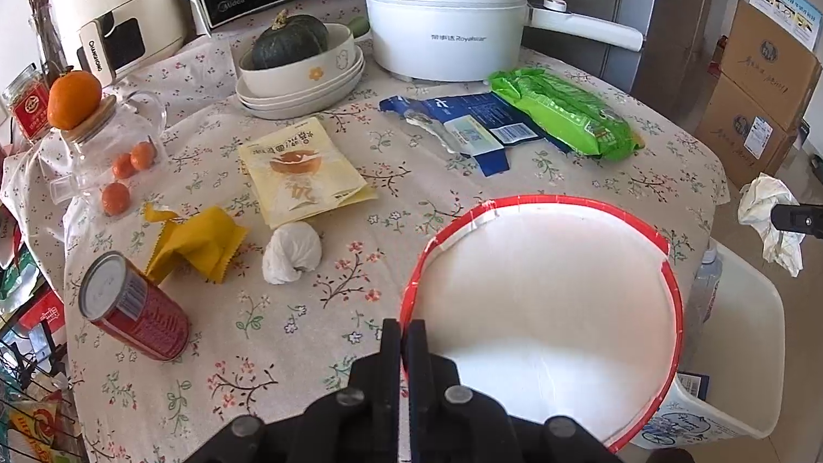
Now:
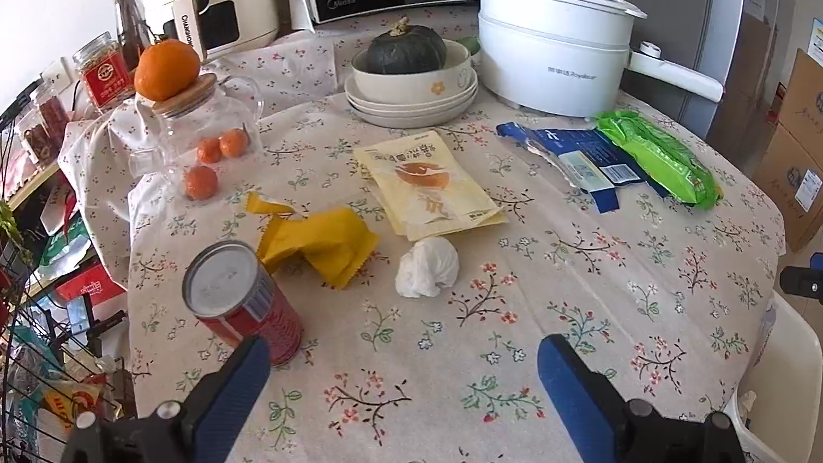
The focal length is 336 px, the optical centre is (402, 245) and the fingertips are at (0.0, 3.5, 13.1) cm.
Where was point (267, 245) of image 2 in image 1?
[159, 249]
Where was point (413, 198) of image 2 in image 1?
[281, 187]
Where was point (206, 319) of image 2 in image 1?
[95, 322]
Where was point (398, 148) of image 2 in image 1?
[279, 139]
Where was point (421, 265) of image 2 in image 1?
[277, 252]
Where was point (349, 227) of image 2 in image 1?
[216, 224]
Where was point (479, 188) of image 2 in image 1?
[351, 168]
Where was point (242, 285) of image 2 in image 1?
[115, 289]
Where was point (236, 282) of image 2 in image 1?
[113, 287]
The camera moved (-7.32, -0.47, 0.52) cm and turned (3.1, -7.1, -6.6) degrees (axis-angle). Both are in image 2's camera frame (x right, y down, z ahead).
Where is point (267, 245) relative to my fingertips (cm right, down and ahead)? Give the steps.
Match in image 1: (159, 249)
Lens distortion: too large to triangulate
Depth by eye ≈ 26.9 cm
Right of the camera ≈ -11.5 cm
Down from the camera ≈ -0.1 cm
Offset = (right, down, depth) − fingertips = (-11.5, -0.1, 26.9) − (0.0, 3.5, 13.1) = (-11.5, -3.6, 13.8) cm
Is that point where the fingertips would close? no
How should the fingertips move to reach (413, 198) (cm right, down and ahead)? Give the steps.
Match in image 1: (281, 187)
Lens distortion: too large to triangulate
Depth by eye ≈ 27.9 cm
Right of the camera = (x − centre x) × depth ÷ focal length = (413 − 402) × 27.9 ÷ 336 = 0.9 cm
Down from the camera = (y − centre y) × depth ÷ focal length = (198 − 245) × 27.9 ÷ 336 = -3.9 cm
Offset = (right, down, depth) − fingertips = (0.9, -3.9, 27.9) − (0.0, 3.5, 13.1) = (0.9, -7.4, 14.8) cm
Is that point where the fingertips would close? no
